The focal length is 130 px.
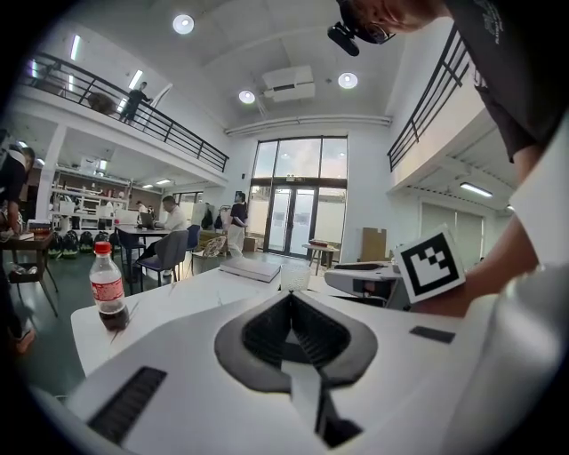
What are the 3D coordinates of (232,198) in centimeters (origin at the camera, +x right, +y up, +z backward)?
(-193.2, 100.8, -460.8)

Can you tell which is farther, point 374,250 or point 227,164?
point 227,164

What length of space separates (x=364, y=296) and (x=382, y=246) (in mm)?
3978

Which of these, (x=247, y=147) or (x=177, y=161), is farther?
(x=247, y=147)

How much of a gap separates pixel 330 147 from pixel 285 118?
5.976 ft

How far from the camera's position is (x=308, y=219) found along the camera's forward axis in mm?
4258

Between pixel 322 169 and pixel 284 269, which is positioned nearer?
pixel 284 269

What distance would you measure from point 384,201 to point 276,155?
12.953 feet

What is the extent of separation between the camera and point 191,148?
3361mm

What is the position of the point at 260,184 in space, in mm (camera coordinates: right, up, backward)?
(-910, 1527, -4699)

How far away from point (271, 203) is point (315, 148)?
2.499 meters

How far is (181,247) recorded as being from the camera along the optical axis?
1.226 m

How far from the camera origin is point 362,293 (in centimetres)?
15.5

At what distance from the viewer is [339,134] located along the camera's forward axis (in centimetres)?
397.3

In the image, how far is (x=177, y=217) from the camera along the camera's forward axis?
67.43 inches

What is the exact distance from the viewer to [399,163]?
265.8 centimetres

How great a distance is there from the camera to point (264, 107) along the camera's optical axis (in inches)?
149.00

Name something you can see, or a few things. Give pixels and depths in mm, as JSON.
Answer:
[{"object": "cup", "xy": [293, 278], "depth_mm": 318}]
